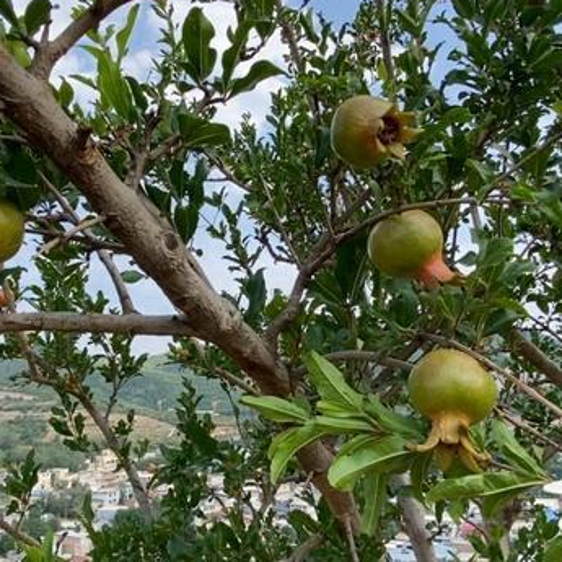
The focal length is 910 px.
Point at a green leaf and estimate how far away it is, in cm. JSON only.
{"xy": [482, 486], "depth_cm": 52.9}
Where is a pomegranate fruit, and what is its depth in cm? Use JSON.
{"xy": [452, 404], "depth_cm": 57.8}
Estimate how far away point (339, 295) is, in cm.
74.0
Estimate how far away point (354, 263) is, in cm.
72.9
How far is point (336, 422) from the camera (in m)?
0.553
